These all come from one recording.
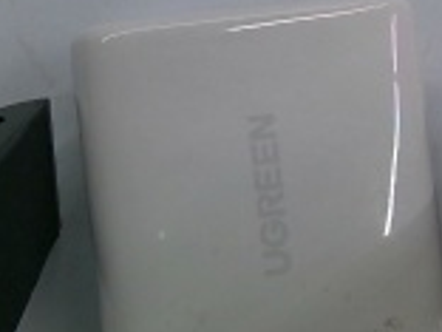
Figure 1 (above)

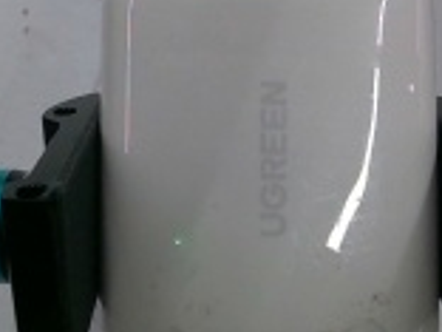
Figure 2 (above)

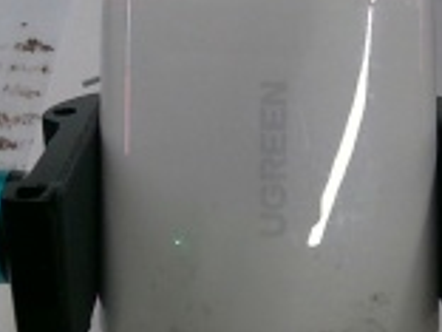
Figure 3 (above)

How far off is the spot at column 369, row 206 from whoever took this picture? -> 8.7 centimetres
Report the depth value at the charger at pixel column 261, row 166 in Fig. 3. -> 8.8 centimetres
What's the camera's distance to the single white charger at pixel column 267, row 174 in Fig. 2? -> 9.2 centimetres
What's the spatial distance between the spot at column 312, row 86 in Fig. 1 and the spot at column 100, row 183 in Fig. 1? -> 2.9 centimetres
